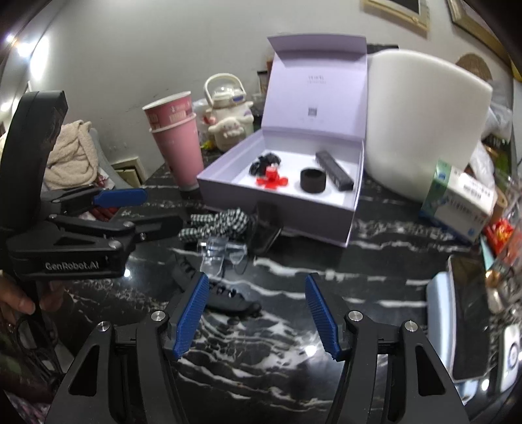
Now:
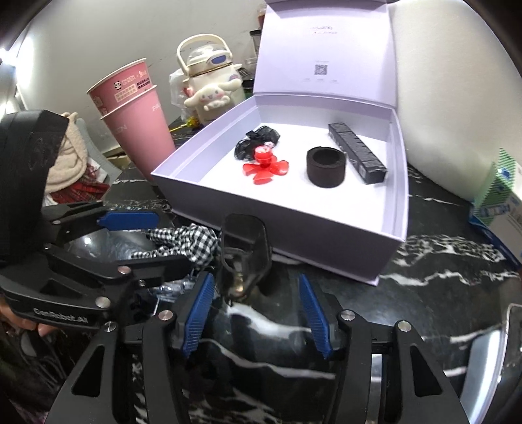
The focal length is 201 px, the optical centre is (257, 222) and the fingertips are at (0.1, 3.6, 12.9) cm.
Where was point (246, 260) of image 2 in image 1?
[267, 230]
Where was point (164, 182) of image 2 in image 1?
[205, 184]
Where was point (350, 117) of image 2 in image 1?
[331, 148]
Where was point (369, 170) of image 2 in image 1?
[342, 182]
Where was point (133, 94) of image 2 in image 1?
[183, 118]
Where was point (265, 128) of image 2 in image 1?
[271, 154]
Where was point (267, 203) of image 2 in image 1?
[281, 195]
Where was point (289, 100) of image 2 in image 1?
[288, 134]
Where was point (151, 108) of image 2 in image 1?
[192, 131]
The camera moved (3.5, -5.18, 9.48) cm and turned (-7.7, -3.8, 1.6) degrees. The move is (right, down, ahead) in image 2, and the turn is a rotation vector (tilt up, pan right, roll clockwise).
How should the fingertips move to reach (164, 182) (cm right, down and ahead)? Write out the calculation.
Match in image 1: (205, 184)
Lens distortion: too large to triangulate
Estimated depth ≈ 17.8 cm
Right of the camera ≈ -9.0 cm
Down from the camera ≈ -3.9 cm
From the fingertips = (right, down, depth) − fingertips = (-9.0, -3.9, 17.8) − (0.1, 3.6, 12.9) = (-9.1, -7.5, 4.9) cm
If I closed now, would that point be between the fingertips? no
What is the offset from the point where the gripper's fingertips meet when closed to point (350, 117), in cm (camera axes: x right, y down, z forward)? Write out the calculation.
Match in image 1: (331, 148)
Lens distortion: too large to triangulate
Estimated depth ≈ 23.8 cm
Right of the camera ≈ 13.4 cm
Down from the camera ≈ -15.1 cm
From the fingertips = (right, down, depth) − fingertips = (13.4, -15.1, 23.8) − (0.1, 3.6, 12.9) = (13.3, -18.7, 10.9) cm
If I closed now, would that point be between the fingertips? no
